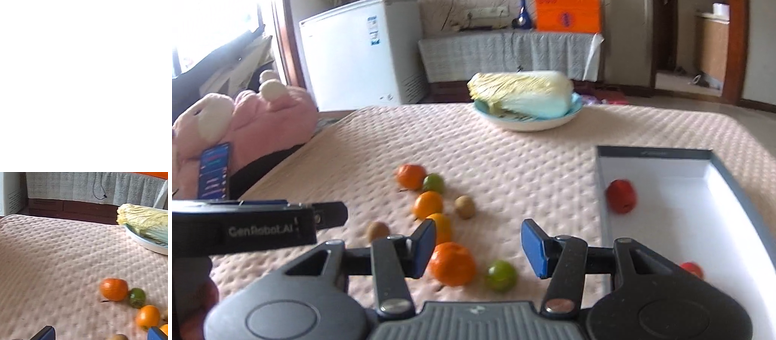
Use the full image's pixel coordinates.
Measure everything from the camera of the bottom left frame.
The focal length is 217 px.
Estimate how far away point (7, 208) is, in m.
1.611
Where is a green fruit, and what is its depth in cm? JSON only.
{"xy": [136, 297], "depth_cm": 29.8}
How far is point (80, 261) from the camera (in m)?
0.397
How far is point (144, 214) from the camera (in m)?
0.479
